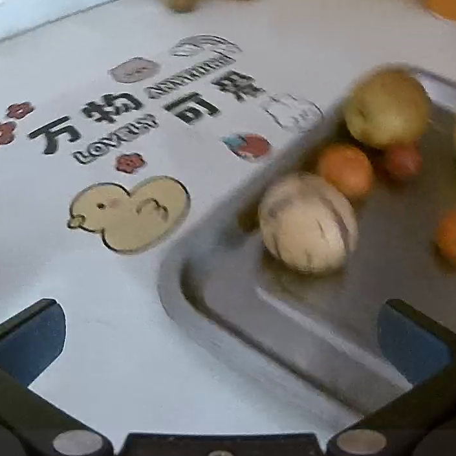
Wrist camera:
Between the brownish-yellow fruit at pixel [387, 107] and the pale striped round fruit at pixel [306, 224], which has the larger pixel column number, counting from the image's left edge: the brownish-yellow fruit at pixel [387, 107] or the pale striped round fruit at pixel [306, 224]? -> The brownish-yellow fruit
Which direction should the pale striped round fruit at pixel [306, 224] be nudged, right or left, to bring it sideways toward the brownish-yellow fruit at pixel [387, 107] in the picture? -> Right
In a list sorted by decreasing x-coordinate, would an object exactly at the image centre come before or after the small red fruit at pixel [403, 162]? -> After
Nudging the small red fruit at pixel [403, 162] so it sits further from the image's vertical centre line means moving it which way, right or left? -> Right
